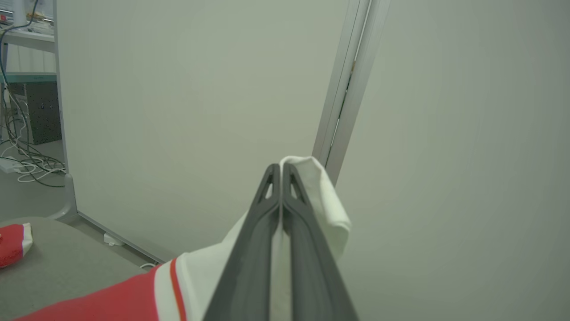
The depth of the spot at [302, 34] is 46.4cm.
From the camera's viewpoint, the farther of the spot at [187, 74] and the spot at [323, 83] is the spot at [187, 74].
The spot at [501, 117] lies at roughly 38.0cm from the camera.
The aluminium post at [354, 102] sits 46.6cm from the camera.
